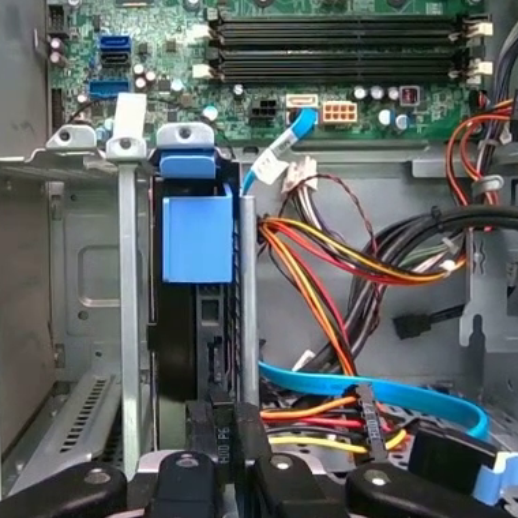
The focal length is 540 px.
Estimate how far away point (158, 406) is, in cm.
17.0
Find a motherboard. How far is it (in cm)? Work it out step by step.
Location: (241, 4)
Edges: (49, 12), (483, 12)
Size in the image = 483 - 49 = 434 px
Physical size ≈ 24.2 cm
Distance from the camera = focal length * physical size / size in the image = 540 * 24.2 / 434 = 30.1 cm
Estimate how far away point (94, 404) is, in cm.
26.5
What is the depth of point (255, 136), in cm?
30.4
